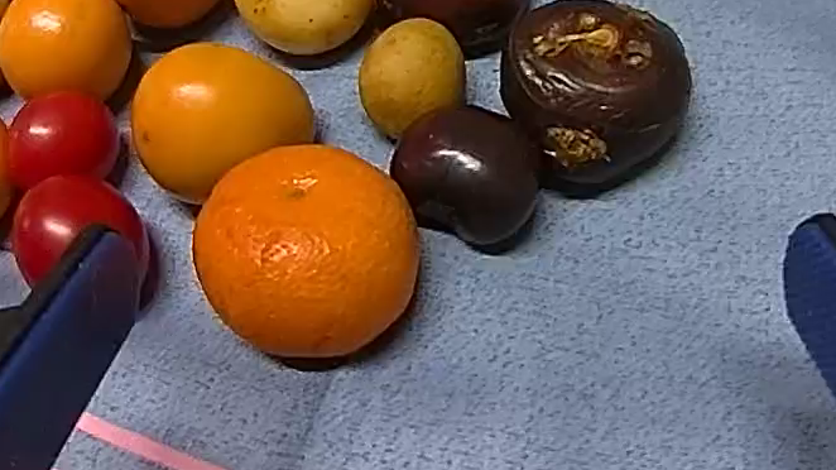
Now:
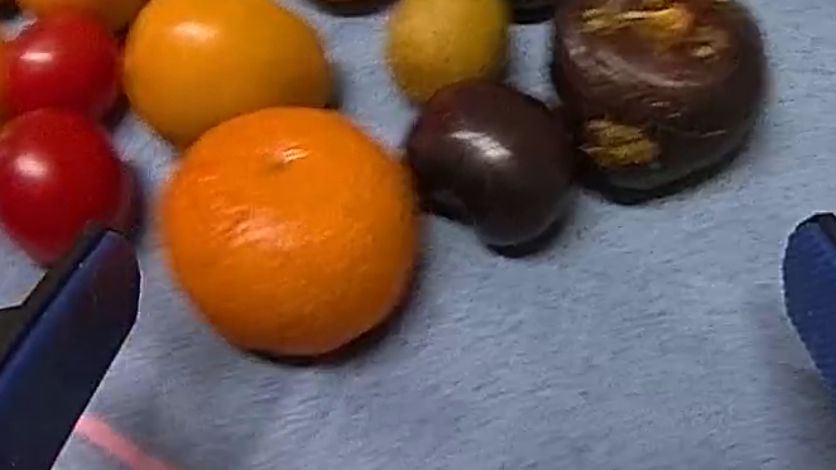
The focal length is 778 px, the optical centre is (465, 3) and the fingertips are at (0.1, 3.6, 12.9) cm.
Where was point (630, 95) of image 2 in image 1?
[580, 102]
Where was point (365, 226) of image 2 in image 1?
[382, 233]
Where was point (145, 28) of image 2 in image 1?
[147, 93]
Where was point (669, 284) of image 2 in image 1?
[633, 258]
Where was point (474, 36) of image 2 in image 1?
[441, 69]
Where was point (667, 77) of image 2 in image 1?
[609, 85]
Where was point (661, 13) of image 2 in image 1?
[594, 33]
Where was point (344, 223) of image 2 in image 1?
[364, 232]
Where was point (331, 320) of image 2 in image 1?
[359, 319]
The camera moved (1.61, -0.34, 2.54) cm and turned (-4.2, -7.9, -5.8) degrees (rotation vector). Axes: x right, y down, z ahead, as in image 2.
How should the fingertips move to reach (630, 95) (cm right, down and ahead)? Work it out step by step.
Match in image 1: (580, 102)
Lens distortion: small
With the camera's turn undone = (580, 102) rotated by (4.2, 7.9, 5.8) degrees = (683, 63)
Shift in x = 683 − 630 = 53 px
Pixels from centre = 683 − 465 = 218 px
Depth = (focal length × move right − pixels from centre × move ahead) ÷ shift = (778 × 1.61 − 218 × 2.54) ÷ 53 = (1252.58 − 553.72) ÷ 53 = 698.86 ÷ 53 = 13.2 cm
Right of the camera = (x − centre x) × depth ÷ focal length = (630 − 465) × 13.2 ÷ 778 = 2.8 cm
Down from the camera = (y − centre y) × depth ÷ focal length = (95 − 3) × 13.2 ÷ 778 = 1.6 cm
From the fingertips = (right, down, depth) − fingertips = (2.8, 1.6, 13.2) − (0.1, 3.6, 12.9) = (2.7, -2.0, 0.3) cm
Is that point where the fingertips would close? no
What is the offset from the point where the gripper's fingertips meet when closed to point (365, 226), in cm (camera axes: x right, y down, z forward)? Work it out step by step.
Match in image 1: (382, 233)
Lens distortion: small
With the camera's turn undone = (382, 233) rotated by (4.2, 7.9, 5.8) degrees = (471, 167)
Shift in x = 471 − 365 = 106 px
Pixels from centre = 471 − 465 = 6 px
Depth = (focal length × move right − pixels from centre × move ahead) ÷ shift = (778 × 1.61 − 6 × 2.54) ÷ 106 = (1252.58 − 15.24) ÷ 106 = 1237.34 ÷ 106 = 11.7 cm
Right of the camera = (x − centre x) × depth ÷ focal length = (365 − 465) × 11.7 ÷ 778 = -1.5 cm
Down from the camera = (y − centre y) × depth ÷ focal length = (226 − 3) × 11.7 ÷ 778 = 3.4 cm
From the fingertips = (right, down, depth) − fingertips = (-1.5, 3.4, 11.7) − (0.1, 3.6, 12.9) = (-1.6, -0.2, -1.2) cm
Is that point where the fingertips would close? yes
